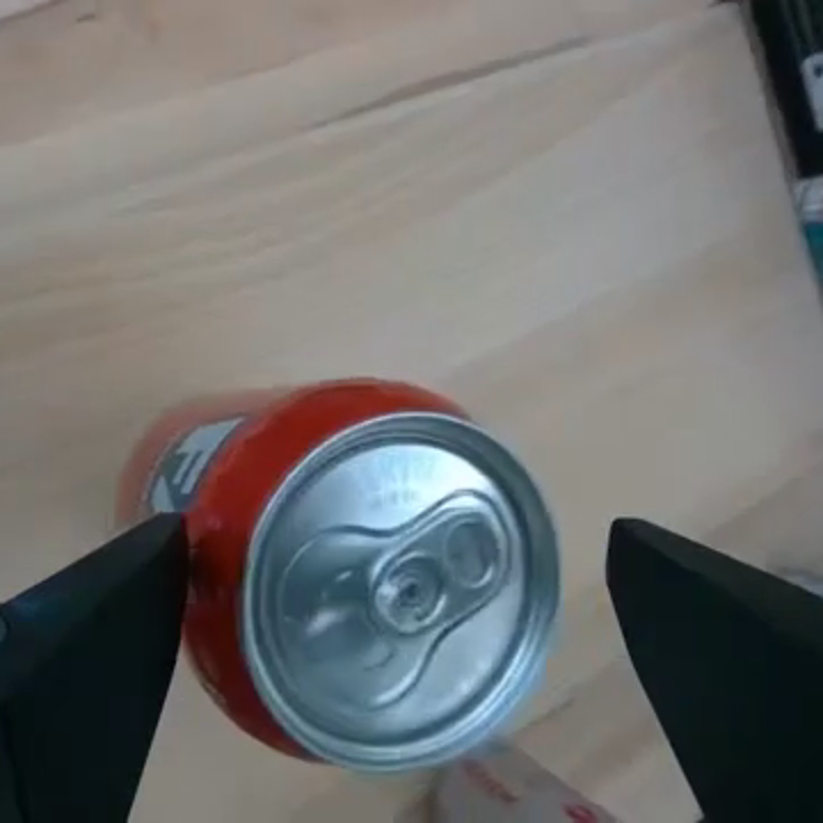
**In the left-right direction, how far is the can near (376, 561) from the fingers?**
left 4 mm

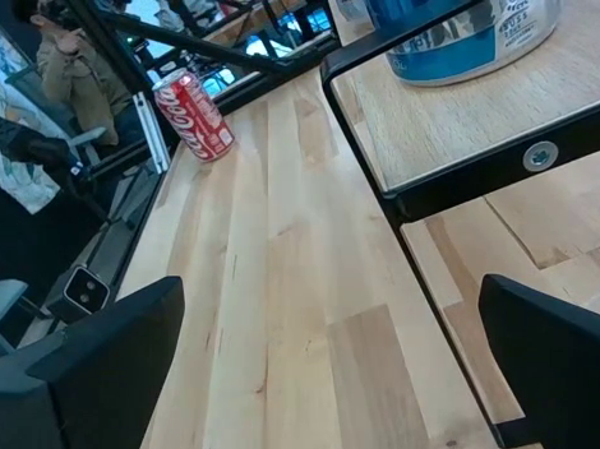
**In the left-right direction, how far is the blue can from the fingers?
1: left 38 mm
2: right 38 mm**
2

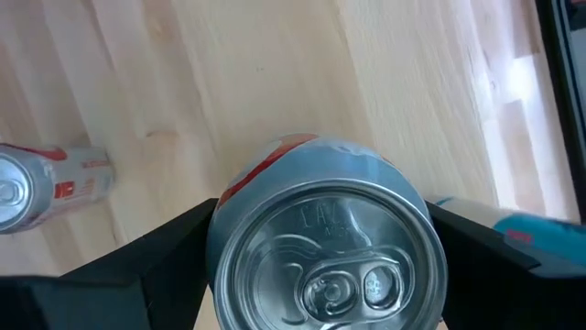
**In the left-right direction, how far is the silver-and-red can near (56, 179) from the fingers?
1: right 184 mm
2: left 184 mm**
2

